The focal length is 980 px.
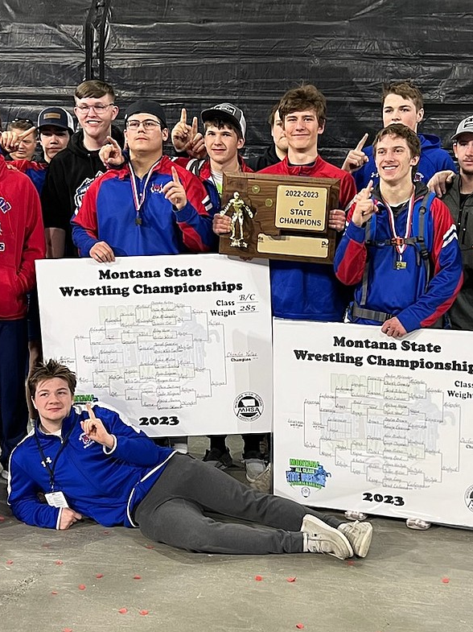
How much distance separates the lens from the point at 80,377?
5397 mm

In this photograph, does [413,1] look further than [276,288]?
Yes

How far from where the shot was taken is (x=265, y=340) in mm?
5301

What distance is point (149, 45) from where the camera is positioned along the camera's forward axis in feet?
31.0

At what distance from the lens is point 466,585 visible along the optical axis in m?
4.11

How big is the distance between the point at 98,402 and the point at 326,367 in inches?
51.0

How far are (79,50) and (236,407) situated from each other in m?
5.48

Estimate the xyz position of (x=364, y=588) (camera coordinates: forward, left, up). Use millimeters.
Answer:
(4082, -539, -1153)

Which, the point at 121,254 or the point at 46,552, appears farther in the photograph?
the point at 121,254

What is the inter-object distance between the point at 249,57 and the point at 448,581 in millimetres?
6258

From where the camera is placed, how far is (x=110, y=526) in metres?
4.76

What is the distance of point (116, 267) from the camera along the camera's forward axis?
5296 mm

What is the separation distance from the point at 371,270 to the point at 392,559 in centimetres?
138

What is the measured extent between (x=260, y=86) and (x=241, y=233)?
181 inches

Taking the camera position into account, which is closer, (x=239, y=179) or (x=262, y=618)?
(x=262, y=618)

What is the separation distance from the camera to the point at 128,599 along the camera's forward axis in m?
4.01

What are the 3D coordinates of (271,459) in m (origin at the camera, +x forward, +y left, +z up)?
(5.30, -0.19, -0.78)

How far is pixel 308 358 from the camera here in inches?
195

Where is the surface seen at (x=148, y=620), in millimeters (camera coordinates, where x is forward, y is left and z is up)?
(3826, 346, -1195)

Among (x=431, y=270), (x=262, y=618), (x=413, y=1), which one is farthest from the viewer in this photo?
(x=413, y=1)

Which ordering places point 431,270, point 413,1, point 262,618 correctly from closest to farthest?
point 262,618, point 431,270, point 413,1

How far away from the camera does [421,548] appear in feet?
14.8

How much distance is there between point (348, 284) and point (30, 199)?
71.0 inches
